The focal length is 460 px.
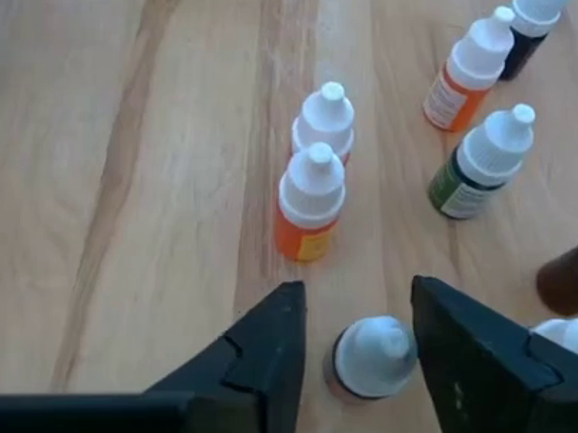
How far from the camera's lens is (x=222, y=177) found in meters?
0.162

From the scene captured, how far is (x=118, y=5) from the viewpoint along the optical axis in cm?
19.1

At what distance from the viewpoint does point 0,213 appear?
152mm

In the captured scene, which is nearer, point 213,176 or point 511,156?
point 511,156

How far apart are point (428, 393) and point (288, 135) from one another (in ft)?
0.325

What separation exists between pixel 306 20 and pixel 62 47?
0.098m

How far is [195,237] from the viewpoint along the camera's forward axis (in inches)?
6.01

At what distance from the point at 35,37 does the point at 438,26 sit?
0.165 m

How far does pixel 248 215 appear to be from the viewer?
0.157 metres

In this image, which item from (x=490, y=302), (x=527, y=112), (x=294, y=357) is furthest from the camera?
(x=490, y=302)

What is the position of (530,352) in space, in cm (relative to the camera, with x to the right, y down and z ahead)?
(3.6, 2.0, 6.7)

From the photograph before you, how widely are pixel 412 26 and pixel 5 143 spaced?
0.166 meters

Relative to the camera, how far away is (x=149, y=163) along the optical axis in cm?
16.2

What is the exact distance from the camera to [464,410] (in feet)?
0.258

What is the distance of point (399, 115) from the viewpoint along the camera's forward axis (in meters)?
0.178

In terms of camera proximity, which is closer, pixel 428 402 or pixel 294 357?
pixel 294 357

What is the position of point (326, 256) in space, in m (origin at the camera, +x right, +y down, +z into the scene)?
(0.013, 0.013, 0.152)

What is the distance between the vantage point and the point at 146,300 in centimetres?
14.3

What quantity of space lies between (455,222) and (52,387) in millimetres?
136

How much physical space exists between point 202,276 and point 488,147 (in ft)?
0.307

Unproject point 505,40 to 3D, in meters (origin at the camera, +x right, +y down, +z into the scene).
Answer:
(0.068, -0.055, 0.140)

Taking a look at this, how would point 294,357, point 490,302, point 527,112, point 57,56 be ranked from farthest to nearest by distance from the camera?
point 57,56 > point 490,302 > point 527,112 > point 294,357

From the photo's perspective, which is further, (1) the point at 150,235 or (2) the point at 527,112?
(1) the point at 150,235
